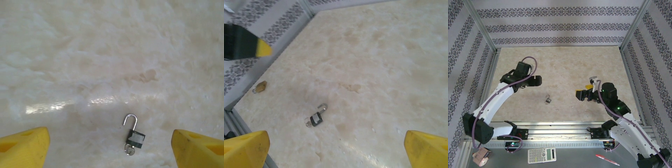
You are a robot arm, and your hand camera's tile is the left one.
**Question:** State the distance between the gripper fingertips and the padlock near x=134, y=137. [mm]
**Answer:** 196

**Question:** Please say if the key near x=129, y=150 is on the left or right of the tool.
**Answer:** right

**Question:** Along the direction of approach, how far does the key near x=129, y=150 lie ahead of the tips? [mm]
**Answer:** 120

